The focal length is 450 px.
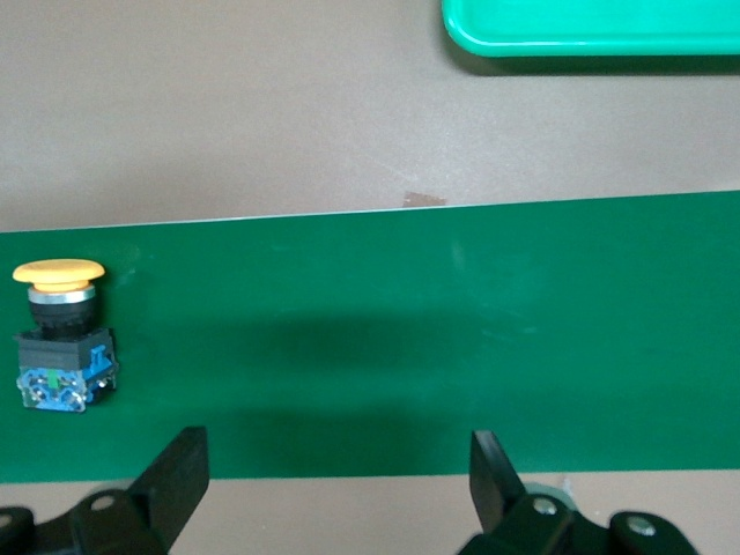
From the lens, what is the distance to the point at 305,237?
242 mm

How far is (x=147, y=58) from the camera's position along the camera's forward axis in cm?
30.9

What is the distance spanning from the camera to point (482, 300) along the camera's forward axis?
239 mm

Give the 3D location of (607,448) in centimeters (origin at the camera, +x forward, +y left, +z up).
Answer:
(24.1, -12.7, -9.2)

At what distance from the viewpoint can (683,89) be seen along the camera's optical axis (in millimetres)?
288

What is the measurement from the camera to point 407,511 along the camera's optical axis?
0.327 m

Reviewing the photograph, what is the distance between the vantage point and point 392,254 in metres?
0.240

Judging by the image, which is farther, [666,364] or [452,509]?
[452,509]

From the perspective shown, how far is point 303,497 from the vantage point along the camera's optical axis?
33.1 centimetres

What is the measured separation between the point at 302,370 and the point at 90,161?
0.224 m

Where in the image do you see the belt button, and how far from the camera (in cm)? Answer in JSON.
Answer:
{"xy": [58, 335], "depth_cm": 23.5}

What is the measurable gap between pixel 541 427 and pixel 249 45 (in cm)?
30.5

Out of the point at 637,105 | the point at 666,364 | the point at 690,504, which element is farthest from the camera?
the point at 690,504

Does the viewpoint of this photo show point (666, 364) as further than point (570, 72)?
No

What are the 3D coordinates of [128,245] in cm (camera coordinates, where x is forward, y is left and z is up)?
(24.7, 13.5, 1.9)

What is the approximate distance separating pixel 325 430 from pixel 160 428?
0.096 meters

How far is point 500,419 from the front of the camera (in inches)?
9.59

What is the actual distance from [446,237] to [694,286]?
131 mm
